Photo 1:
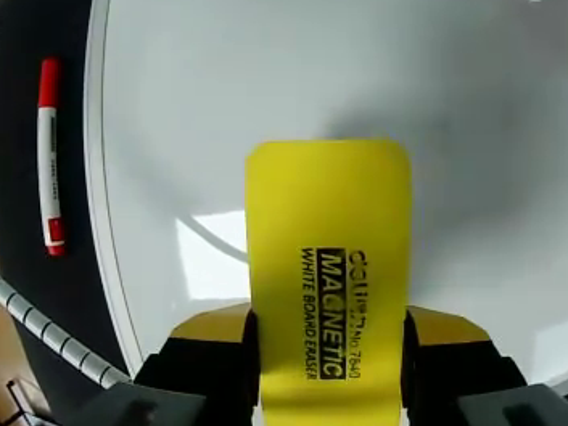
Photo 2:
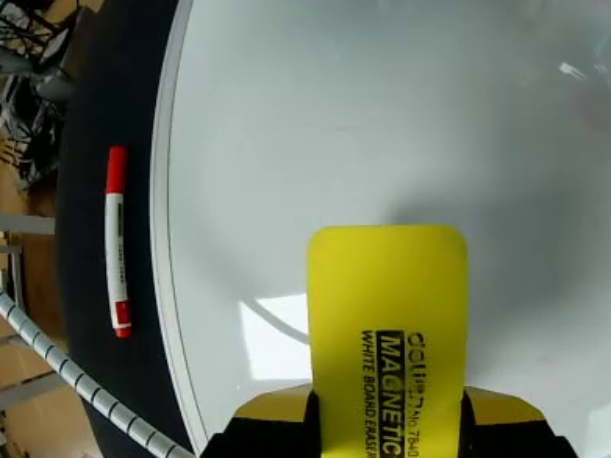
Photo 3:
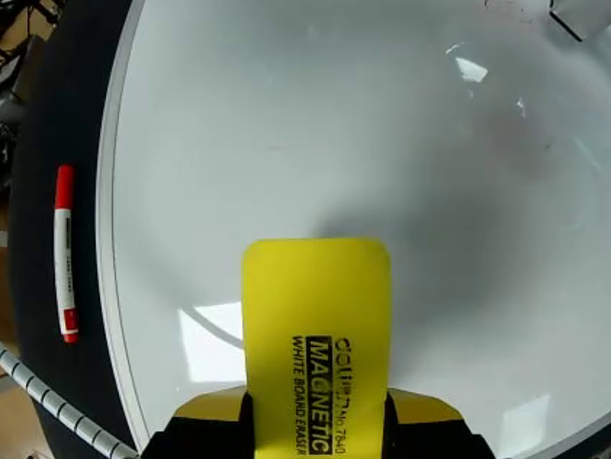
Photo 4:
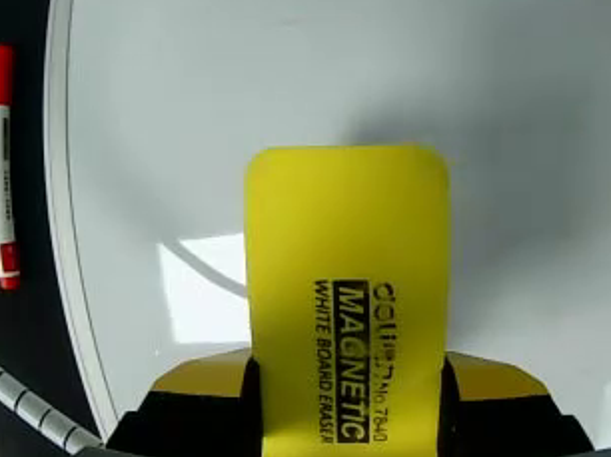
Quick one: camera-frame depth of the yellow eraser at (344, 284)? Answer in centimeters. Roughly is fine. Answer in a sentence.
From where the picture was taken, the yellow eraser at (344, 284) is about 9 centimetres away.
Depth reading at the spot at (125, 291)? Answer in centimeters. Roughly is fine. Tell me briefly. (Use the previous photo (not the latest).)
The scene depth at the spot at (125, 291) is 18 centimetres.
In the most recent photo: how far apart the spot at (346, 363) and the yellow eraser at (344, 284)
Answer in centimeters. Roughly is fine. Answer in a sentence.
The distance of the spot at (346, 363) from the yellow eraser at (344, 284) is about 2 centimetres.
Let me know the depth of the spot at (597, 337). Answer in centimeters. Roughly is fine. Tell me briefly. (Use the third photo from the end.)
The depth of the spot at (597, 337) is 13 centimetres.
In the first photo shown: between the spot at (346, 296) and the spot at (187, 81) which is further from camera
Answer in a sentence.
Of the two, the spot at (346, 296) and the spot at (187, 81), the farther is the spot at (187, 81).
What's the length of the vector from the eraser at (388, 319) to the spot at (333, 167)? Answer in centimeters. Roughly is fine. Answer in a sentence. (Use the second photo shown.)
The vector from the eraser at (388, 319) to the spot at (333, 167) has a length of 11 centimetres.
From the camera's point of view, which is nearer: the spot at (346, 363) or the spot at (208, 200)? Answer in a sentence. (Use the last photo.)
Out of the spot at (346, 363) and the spot at (208, 200), closest to the camera is the spot at (346, 363).
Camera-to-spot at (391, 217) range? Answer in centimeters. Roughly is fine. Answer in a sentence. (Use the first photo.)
The range from the camera to the spot at (391, 217) is 9 centimetres.
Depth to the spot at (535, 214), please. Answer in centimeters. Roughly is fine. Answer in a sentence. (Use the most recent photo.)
The z-distance from the camera to the spot at (535, 214) is 17 centimetres.
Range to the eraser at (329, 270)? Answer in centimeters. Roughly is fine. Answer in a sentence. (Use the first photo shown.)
In camera coordinates, the eraser at (329, 270) has a depth of 10 centimetres.
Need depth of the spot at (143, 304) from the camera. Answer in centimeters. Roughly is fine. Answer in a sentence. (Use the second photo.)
Relative to the camera, the spot at (143, 304) sits at a depth of 22 centimetres.
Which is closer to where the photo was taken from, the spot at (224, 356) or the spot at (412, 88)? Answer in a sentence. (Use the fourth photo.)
Between the spot at (224, 356) and the spot at (412, 88), the lens is nearest to the spot at (224, 356).
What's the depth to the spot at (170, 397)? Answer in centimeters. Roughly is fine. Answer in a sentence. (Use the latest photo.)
The distance between the lens and the spot at (170, 397) is 8 centimetres.
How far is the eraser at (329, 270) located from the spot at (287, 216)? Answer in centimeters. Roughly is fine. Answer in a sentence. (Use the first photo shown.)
The distance from the eraser at (329, 270) to the spot at (287, 216) is 2 centimetres.
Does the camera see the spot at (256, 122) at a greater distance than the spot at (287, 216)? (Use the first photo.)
yes
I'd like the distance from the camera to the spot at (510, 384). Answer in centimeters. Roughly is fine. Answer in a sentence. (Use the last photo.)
The spot at (510, 384) has a depth from the camera of 8 centimetres.
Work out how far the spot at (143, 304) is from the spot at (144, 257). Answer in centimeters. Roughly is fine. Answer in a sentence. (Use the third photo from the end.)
The spot at (143, 304) and the spot at (144, 257) sit about 3 centimetres from each other.
